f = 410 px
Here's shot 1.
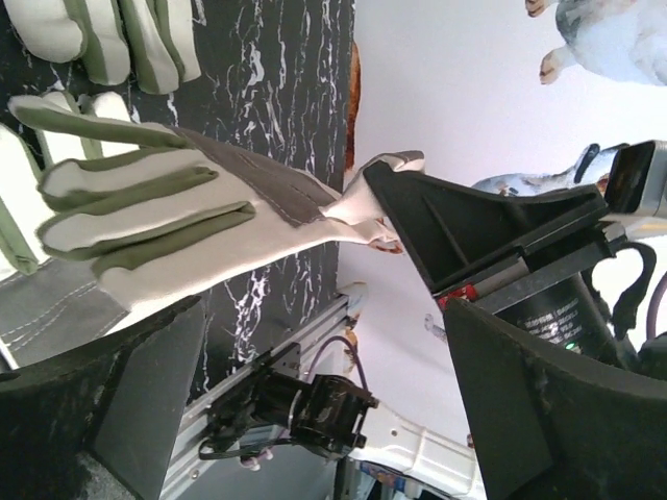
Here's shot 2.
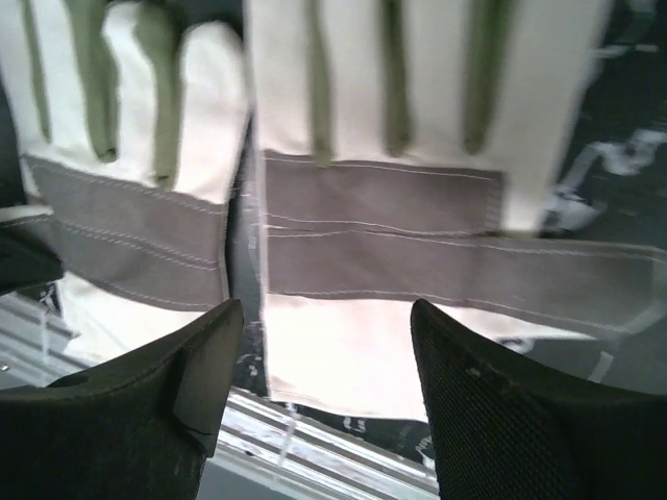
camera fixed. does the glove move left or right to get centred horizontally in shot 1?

right

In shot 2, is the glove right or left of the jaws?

left

